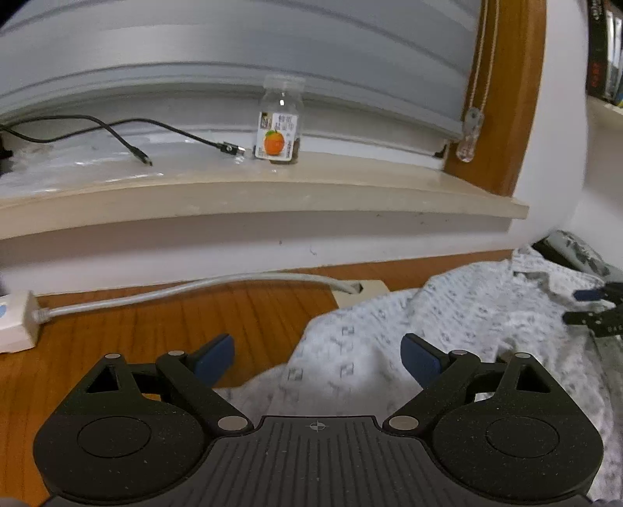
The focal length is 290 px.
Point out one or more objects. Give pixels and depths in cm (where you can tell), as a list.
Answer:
- white cable (192,286)
- small bottle (278,125): 24.4 cm
- pale patterned shirt (447,323): 25.7 cm
- wooden tabletop (155,323): 21.0 cm
- windowsill (273,195): 22.0 cm

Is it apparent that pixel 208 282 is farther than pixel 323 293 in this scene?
No

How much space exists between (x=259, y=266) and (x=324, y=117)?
0.652ft

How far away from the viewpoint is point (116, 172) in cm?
18.2

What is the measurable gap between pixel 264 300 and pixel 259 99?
0.690 feet

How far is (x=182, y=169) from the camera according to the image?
206 mm

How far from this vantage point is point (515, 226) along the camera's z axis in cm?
49.5

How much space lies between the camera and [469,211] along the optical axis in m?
0.34

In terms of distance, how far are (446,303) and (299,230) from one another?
0.568 feet

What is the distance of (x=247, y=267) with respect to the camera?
0.954ft

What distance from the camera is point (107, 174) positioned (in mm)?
176

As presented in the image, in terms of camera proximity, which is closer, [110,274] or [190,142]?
[110,274]

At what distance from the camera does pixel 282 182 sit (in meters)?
0.22

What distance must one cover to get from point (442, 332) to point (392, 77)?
1.012 feet

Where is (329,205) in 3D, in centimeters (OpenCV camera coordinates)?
(0.9, -5.0, 24.7)

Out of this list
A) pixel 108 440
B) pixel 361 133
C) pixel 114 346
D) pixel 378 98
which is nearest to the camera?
pixel 108 440

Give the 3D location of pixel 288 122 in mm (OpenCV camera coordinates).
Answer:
(-27, -130, 245)

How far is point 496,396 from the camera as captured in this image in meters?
0.06
